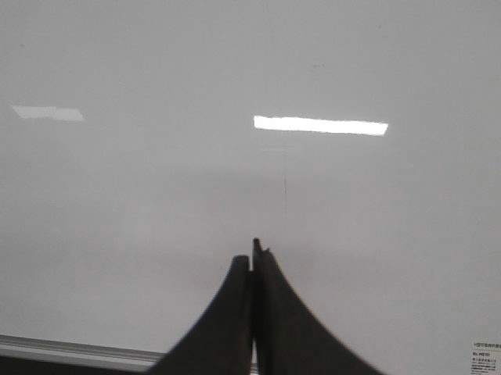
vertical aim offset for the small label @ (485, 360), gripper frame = 7.0 in down
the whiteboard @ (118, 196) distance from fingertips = 9.5 in
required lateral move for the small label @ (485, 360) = right
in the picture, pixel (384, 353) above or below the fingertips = below
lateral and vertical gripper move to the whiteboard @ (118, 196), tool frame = 4.5 in left, 2.3 in down
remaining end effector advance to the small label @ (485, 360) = 5.7 in
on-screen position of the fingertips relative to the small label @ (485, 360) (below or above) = above
